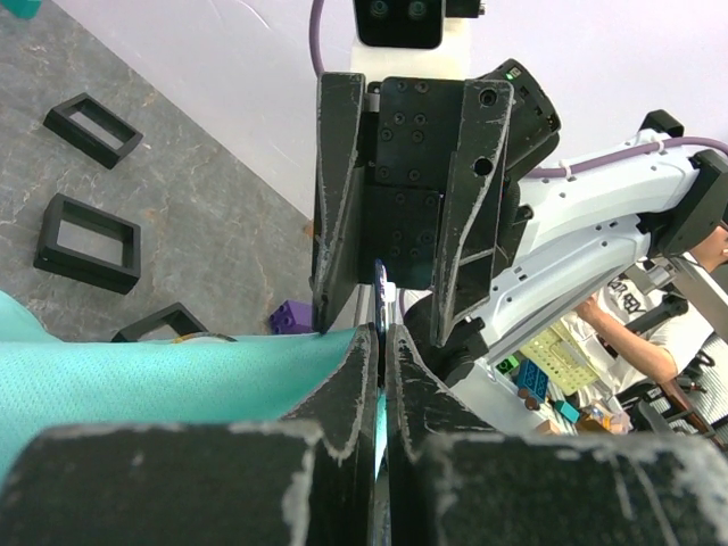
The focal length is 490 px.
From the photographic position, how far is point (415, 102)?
226 millimetres

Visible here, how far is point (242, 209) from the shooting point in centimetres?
64.2

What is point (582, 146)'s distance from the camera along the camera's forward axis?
727 mm

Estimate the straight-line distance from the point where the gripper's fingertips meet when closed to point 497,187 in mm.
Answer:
105

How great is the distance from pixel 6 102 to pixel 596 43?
0.70 meters

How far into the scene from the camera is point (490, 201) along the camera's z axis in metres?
0.22

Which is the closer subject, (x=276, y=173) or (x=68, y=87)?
(x=68, y=87)

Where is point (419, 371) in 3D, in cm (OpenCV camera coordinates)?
(1.2, 2.1, 10.4)

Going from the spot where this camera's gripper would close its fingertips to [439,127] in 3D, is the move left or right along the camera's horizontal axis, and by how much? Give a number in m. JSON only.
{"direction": "right", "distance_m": 0.029}

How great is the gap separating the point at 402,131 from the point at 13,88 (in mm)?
446

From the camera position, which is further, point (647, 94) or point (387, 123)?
point (647, 94)

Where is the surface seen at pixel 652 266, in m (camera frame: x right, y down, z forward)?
(0.616, -0.014, 1.013)

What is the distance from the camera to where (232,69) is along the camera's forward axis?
70.2 centimetres

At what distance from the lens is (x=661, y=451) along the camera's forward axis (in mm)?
32

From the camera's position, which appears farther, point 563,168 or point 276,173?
point 276,173

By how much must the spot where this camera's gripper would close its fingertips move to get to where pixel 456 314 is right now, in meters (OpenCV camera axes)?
(0.033, -0.002, 0.055)

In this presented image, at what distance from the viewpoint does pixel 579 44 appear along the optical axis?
66.1 centimetres

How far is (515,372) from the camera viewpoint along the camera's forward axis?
0.95 metres

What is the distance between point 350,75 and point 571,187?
240 mm

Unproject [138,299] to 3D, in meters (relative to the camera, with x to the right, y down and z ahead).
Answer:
(-0.186, 0.022, 0.416)

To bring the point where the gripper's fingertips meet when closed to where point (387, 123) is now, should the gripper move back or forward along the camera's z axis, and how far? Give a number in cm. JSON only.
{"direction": "forward", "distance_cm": 8.1}

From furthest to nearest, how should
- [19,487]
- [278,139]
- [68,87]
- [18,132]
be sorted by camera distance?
[278,139] > [68,87] > [18,132] > [19,487]

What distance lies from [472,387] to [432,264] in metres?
0.58

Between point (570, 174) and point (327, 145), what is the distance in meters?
0.26

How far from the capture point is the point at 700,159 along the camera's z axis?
1.318 ft

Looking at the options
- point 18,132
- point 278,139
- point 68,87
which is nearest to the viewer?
point 18,132

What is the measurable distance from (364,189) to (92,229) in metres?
0.30
